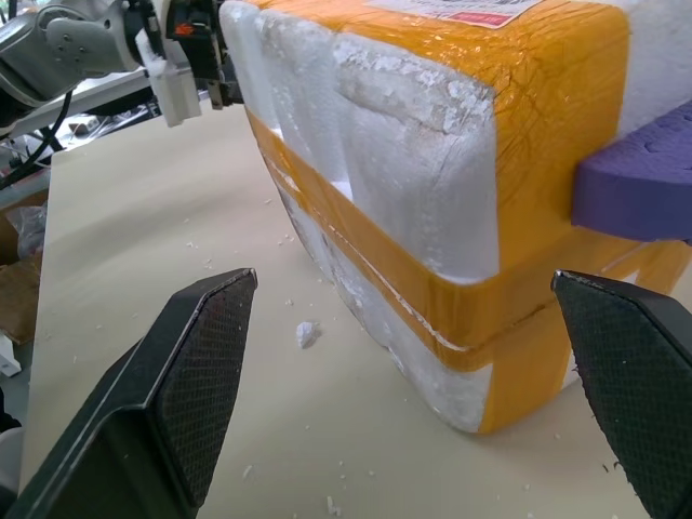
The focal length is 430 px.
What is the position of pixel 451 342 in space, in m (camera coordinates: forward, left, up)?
(0.160, -0.042, -0.031)

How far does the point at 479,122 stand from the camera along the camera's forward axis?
9.3 cm

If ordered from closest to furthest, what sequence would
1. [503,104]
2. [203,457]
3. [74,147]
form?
[203,457], [503,104], [74,147]

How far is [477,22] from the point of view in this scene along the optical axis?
10.3 centimetres

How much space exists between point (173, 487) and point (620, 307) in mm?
82

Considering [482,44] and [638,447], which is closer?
[638,447]

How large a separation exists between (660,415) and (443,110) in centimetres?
7.2

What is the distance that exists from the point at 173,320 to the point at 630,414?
0.080 meters

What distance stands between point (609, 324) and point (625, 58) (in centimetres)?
6.4

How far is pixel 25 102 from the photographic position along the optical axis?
364mm

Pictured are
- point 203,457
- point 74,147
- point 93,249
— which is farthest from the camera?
point 74,147

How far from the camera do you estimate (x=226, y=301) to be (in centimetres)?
8.5

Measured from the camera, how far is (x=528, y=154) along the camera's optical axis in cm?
10.0

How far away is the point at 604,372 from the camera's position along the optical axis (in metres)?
0.081

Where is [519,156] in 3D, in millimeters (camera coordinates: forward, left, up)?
(99, -42, 24)

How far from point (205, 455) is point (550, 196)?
0.102m

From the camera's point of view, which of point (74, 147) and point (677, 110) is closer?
point (677, 110)

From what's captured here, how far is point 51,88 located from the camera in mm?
362

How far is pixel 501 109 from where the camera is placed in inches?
3.57

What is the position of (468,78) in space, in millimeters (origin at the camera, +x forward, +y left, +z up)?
(92, -28, 40)

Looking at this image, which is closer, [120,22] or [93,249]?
[120,22]

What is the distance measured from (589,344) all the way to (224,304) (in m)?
0.074

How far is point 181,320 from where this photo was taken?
0.071 metres
